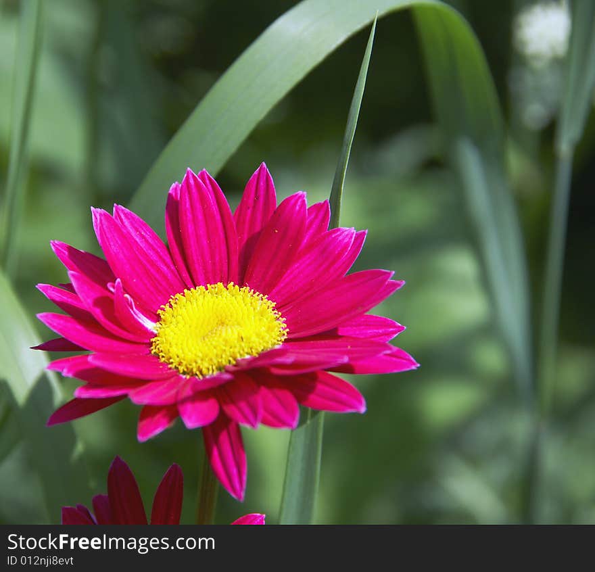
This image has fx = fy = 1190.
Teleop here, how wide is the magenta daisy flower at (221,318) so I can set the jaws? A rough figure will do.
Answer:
0.06 meters
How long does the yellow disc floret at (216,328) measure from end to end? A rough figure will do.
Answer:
0.02 meters
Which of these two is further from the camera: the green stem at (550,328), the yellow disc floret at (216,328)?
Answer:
the green stem
